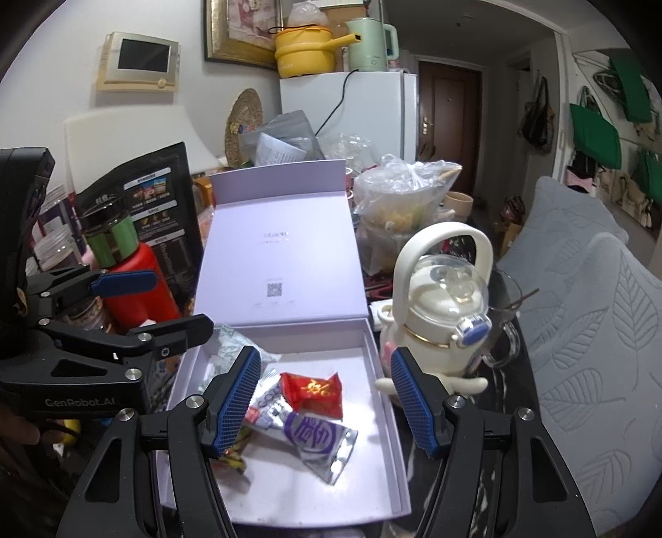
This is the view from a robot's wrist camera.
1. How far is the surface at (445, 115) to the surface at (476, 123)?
46cm
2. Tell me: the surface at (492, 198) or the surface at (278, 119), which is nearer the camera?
The surface at (278, 119)
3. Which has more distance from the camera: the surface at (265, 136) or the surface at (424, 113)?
The surface at (424, 113)
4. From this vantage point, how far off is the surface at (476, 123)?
257cm
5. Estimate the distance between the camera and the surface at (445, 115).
270cm
